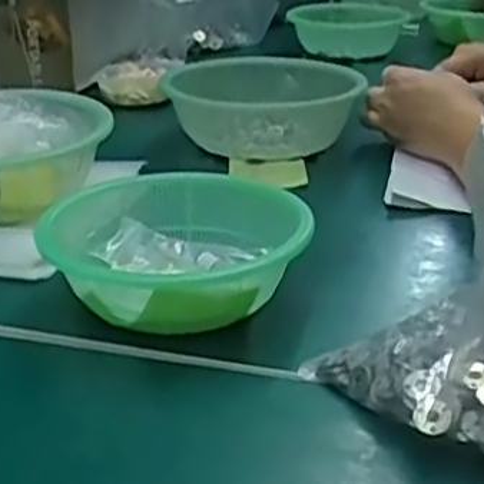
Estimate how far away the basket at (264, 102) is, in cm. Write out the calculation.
Endpoints: (160, 87), (368, 87)
Real size ~ 20.5 cm
Size in the image = 368 - 160 = 208 px
Focal length ~ 880 px
Depth = focal length * real size / size in the image = 880 * 20.5 / 208 = 86.7 cm
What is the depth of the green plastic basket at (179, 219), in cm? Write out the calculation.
Endpoints: (34, 238), (312, 238)
Real size ~ 17.3 cm
Size in the image = 312 - 34 = 278 px
Depth = focal length * real size / size in the image = 880 * 17.3 / 278 = 54.8 cm
